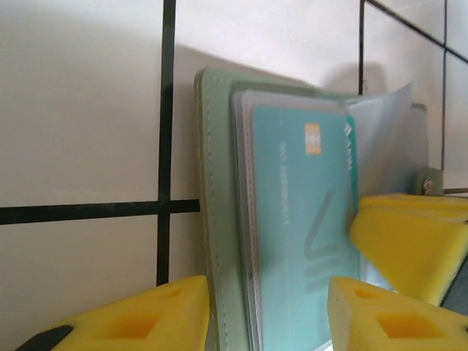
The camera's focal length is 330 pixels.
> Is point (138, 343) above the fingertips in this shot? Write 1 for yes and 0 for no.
0
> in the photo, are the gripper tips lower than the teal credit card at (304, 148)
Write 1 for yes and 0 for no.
1
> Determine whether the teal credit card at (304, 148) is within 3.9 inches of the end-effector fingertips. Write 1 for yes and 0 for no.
1
